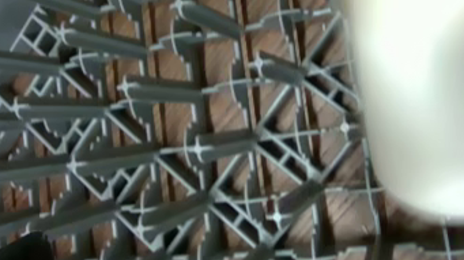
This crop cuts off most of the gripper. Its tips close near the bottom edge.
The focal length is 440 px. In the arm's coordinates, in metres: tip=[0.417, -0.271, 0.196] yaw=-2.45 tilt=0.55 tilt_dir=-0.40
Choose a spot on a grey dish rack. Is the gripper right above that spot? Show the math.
Grey dish rack: at (147, 127)
Spot straight below the gripper: (348, 166)
Error right in the image: about -0.140 m
Error up in the image: about 0.024 m
Image right, in the arm's axes = (cos(yaw), sin(yaw)) = (cos(-2.45), sin(-2.45)) = (-0.770, -0.638)
Image up, in the arm's axes = (-sin(yaw), cos(yaw)) = (0.638, -0.770)
Move = error right * image right + error up * image up = -0.140 * (-0.770, -0.638) + 0.024 * (0.638, -0.770) = (0.123, 0.071) m
Target = tip + move = (0.417, -0.271) + (0.123, 0.071) = (0.540, -0.200) m
Distance to move = sqrt(0.123^2 + 0.071^2) = 0.142 m
Lined up (within 0.02 m)? 0.142 >= 0.02, so no
